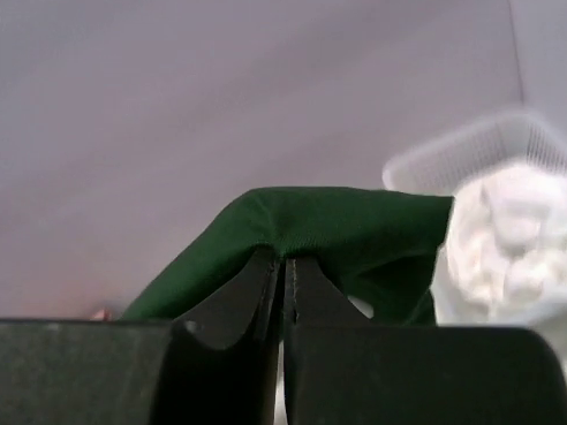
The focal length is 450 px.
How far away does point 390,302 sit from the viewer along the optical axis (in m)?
0.164

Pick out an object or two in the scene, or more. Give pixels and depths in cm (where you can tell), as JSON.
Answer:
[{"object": "dark green sleeve", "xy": [330, 228], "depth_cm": 13.1}, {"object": "clear basket", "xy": [445, 148]}]

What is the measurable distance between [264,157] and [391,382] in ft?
2.355

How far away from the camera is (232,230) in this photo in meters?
0.133

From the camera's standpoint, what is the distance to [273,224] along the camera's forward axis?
0.130 m

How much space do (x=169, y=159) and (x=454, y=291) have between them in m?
0.488

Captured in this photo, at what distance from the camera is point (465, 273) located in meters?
0.643

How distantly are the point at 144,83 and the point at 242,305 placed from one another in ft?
2.003

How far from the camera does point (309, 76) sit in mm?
652

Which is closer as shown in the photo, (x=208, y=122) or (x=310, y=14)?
(x=310, y=14)

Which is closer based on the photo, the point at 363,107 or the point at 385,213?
the point at 385,213

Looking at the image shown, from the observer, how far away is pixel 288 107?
0.683 meters

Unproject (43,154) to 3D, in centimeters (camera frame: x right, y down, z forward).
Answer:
(-36.2, -8.8, 69.3)

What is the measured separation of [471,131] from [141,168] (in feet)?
1.796

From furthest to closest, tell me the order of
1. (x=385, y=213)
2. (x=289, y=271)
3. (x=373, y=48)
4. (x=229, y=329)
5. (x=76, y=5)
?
(x=373, y=48), (x=76, y=5), (x=385, y=213), (x=289, y=271), (x=229, y=329)

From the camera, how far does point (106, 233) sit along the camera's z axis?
816 millimetres

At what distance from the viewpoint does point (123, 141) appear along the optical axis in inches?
27.27

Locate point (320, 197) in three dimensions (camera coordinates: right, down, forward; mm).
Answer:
(12, -5, 139)
